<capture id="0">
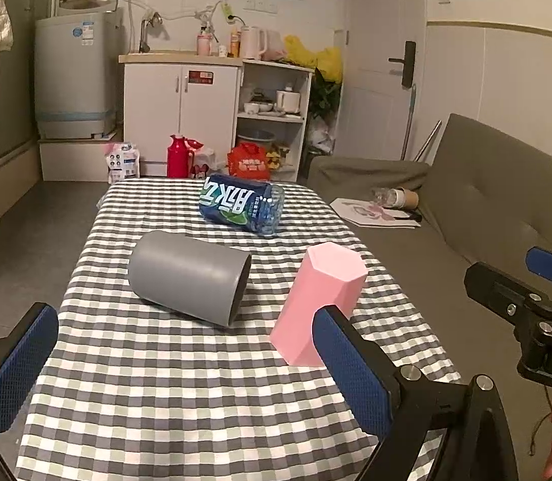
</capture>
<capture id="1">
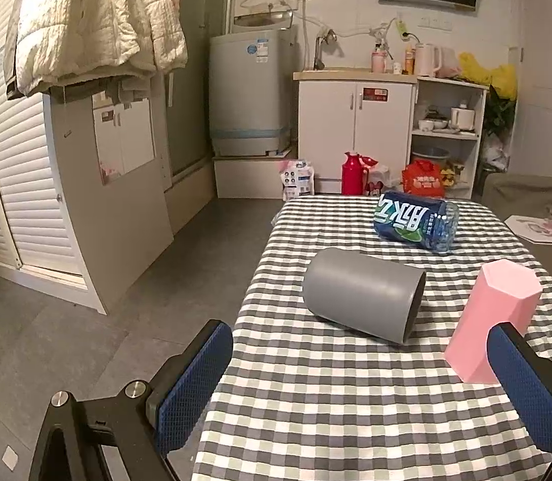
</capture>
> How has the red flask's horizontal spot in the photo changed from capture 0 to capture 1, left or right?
right
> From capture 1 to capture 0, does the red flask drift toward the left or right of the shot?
left
